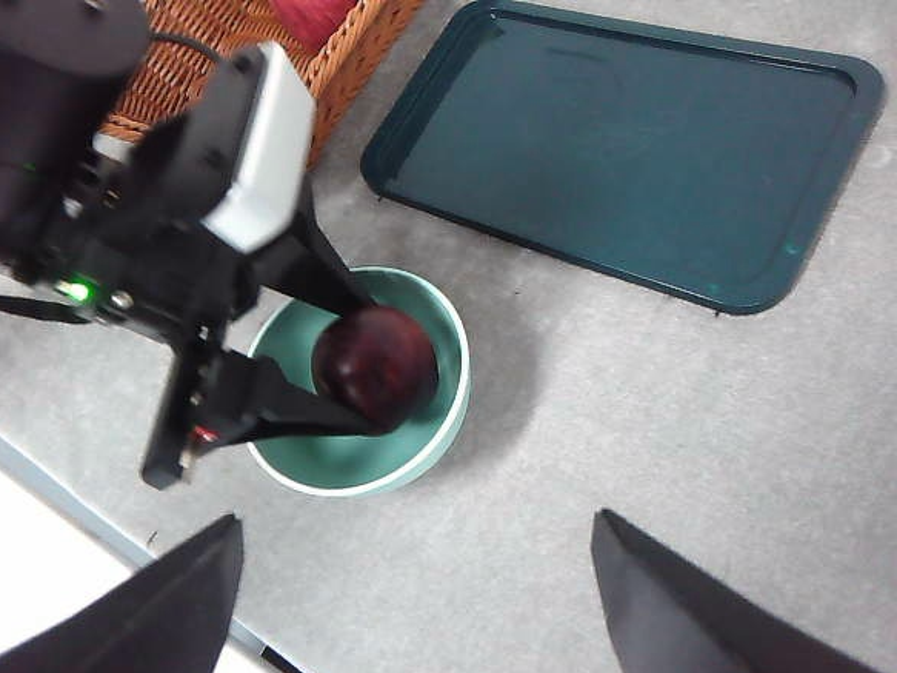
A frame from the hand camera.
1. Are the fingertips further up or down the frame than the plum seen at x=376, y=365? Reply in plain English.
In the frame, the fingertips appear further down.
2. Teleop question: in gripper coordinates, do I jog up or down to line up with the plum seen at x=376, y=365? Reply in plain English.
To aim directly at the plum seen at x=376, y=365, the end effector must shift, in its own frame, down.
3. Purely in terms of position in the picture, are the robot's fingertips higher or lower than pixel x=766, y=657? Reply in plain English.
The robot's fingertips are higher in the picture.
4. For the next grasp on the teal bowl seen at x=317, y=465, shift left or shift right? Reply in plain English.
Measured against the claw, the teal bowl seen at x=317, y=465 lies left.
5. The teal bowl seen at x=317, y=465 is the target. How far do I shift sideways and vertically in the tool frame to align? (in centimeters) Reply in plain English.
The sideways and vertical offset from the gripper's axis to the teal bowl seen at x=317, y=465 is 5 cm left and 10 cm down.
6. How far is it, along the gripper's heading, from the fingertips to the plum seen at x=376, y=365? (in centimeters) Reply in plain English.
Along the tool axis, the plum seen at x=376, y=365 sits beyond the tool tip by 18 cm.
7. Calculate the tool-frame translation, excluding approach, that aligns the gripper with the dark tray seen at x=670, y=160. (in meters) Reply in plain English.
The sideways and vertical offset from the gripper's axis to the dark tray seen at x=670, y=160 is 0.14 m right and 0.04 m up.
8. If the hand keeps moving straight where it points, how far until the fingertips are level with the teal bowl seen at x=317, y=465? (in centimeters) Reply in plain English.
In the pointing direction, the distance still to close between the jaws and the teal bowl seen at x=317, y=465 is 21 cm.
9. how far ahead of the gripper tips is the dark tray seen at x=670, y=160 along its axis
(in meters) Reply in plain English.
The along-axis distance from the fingertips to the dark tray seen at x=670, y=160 works out to 0.30 m.
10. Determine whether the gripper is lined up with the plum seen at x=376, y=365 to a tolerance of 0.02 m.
No
